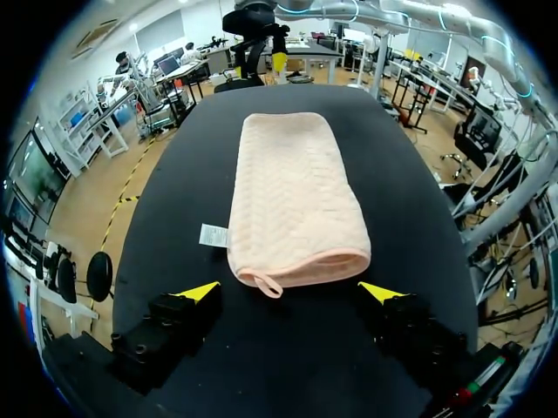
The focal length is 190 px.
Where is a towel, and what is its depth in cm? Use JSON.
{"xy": [296, 205], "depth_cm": 23.6}
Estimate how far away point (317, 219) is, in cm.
21.6
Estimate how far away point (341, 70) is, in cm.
274.1
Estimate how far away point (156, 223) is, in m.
0.279
